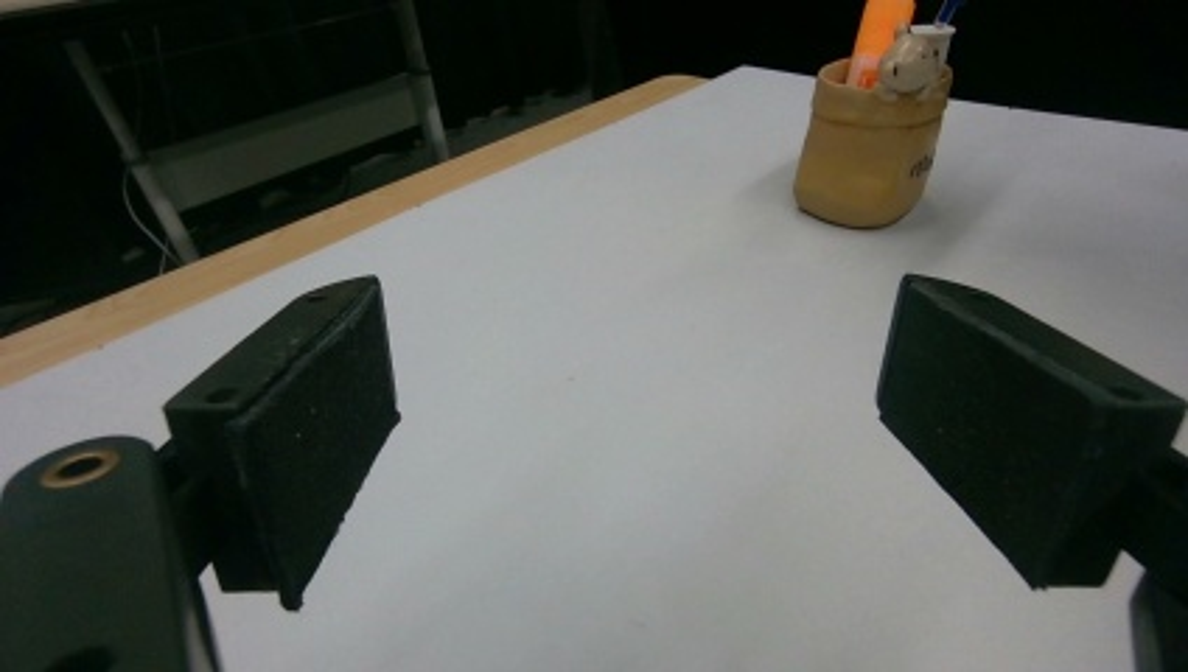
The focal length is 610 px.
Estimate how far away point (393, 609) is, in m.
0.194
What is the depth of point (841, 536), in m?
0.202
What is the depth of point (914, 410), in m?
0.096
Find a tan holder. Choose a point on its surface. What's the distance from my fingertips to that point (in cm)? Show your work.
Where the fingertips would meet: pixel (648, 347), depth ≈ 11.2 cm
Tan holder: pixel (872, 135), depth ≈ 32.6 cm
Ahead = object depth - fingertip depth = 32.6 - 11.2 = 21.4 cm
Right of the fingertips ≈ 14.0 cm
Down from the fingertips ≈ -11.0 cm
Straight-line distance = √(ahead² + right² + down²) = √(21.4² + 14.0² + (-11.0)²) = 27.8 cm
